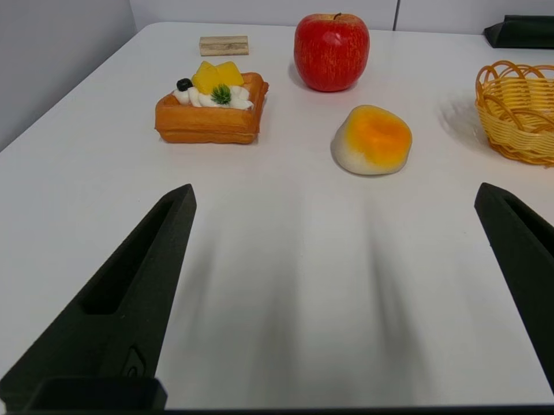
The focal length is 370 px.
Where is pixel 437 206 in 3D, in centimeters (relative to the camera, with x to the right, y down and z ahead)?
(11.5, -0.1, 25.6)

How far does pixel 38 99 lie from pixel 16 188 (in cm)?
13.2

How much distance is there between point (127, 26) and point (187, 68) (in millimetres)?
195

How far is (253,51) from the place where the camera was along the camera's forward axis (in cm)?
49.7

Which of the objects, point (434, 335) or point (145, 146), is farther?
point (145, 146)

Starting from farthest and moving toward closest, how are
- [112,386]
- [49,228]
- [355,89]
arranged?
[355,89] → [49,228] → [112,386]

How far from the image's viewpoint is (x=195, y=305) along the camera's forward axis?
0.205 metres

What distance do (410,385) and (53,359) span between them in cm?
15.0

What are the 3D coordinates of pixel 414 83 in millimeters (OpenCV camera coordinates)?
(159, -143, 416)

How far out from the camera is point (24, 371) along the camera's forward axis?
0.066 meters

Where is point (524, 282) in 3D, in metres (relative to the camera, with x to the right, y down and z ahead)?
(0.064, 0.019, 0.090)

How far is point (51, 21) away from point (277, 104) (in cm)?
23.9

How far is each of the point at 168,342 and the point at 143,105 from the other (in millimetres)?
266

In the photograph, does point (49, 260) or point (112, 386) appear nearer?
point (112, 386)

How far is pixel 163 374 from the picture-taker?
17.7cm

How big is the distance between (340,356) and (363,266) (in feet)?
0.194

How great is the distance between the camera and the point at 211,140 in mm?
319

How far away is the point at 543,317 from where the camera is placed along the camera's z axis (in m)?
0.081

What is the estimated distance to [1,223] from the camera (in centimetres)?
25.8

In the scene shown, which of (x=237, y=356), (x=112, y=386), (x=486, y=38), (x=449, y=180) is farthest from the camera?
(x=486, y=38)

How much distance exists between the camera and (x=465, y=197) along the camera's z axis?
0.863 feet

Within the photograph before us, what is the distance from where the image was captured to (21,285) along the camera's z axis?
0.720 ft

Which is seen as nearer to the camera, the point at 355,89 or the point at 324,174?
the point at 324,174
